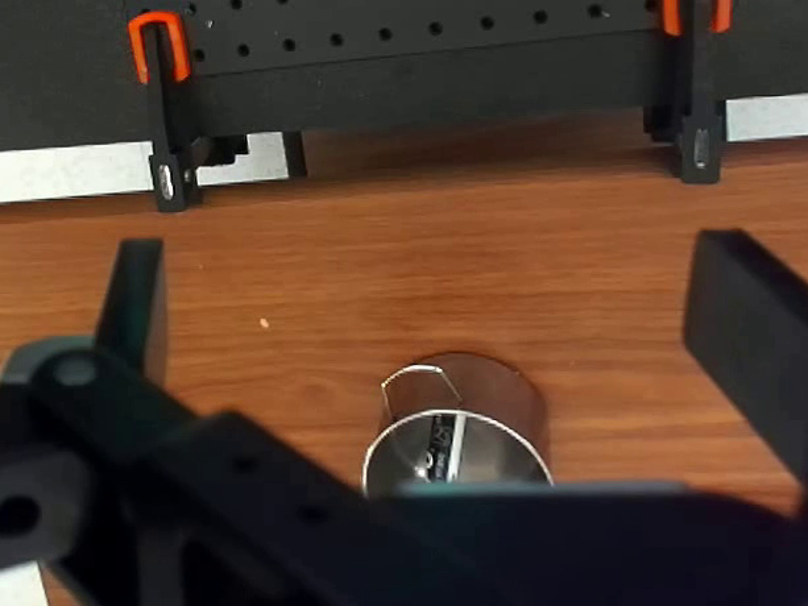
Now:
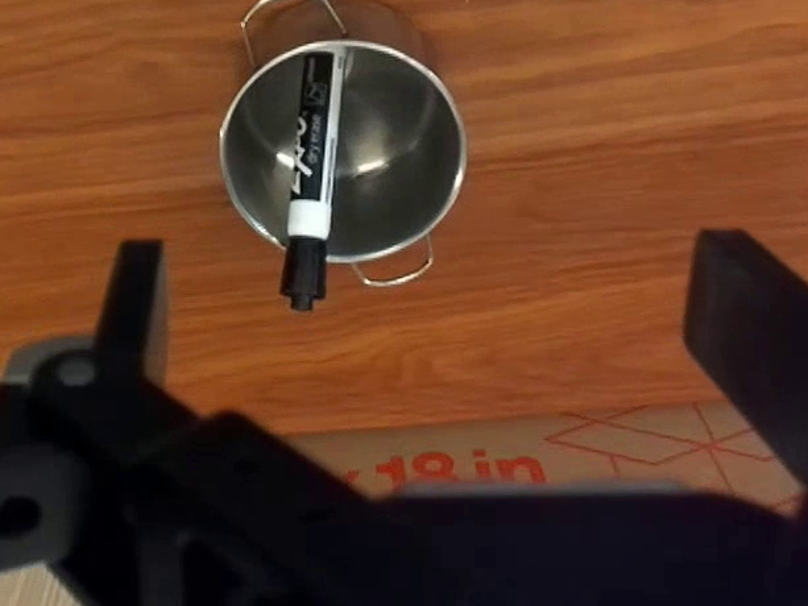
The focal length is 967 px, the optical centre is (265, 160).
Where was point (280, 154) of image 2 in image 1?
[415, 466]
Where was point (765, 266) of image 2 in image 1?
on the gripper
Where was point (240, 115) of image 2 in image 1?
[383, 443]
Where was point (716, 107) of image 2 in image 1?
hidden
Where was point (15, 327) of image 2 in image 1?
hidden
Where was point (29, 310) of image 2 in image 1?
hidden
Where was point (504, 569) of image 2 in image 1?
on the gripper
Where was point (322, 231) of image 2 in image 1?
hidden
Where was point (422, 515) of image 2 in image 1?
on the gripper
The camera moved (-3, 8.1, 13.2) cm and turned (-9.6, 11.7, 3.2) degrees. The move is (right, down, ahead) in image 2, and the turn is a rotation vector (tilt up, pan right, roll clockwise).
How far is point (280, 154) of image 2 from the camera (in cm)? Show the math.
Same point in image 1: (415, 466)
Lens distortion: small
With the camera's turn undone = (415, 466) rotated by (9.6, -11.7, -3.2) degrees = (226, 289)
Parallax in y = 289 − 154 = 135 px
Pixels from centre = 289 − 160 = 129 px
Depth = (focal length × move down − pixels from centre × move ahead) ÷ parallax = (967 × 8.1 − 129 × 13.2) ÷ 135 = (7832.7 − 1702.8) ÷ 135 = 6129.9 ÷ 135 = 45.4 cm
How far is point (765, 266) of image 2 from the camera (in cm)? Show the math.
Same point in image 1: it moves with the camera, so can't triangulate
Depth by eye ≈ 14.1 cm
